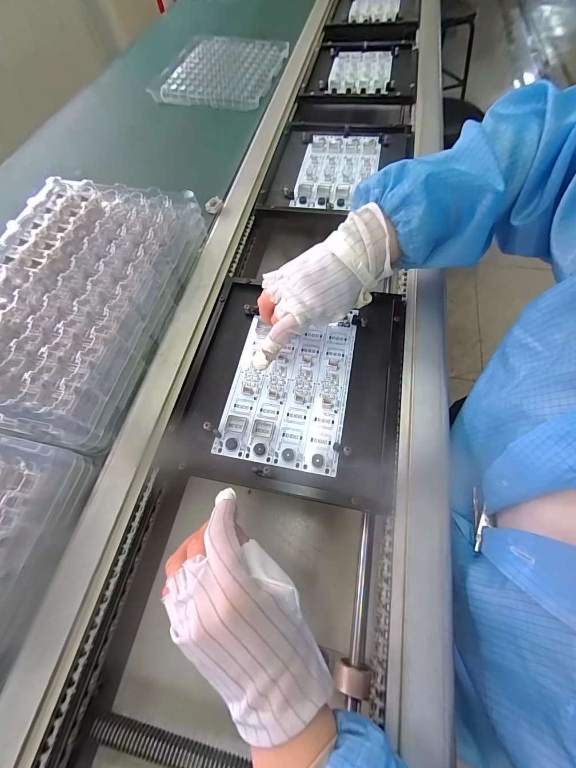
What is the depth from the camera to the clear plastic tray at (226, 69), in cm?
70.3
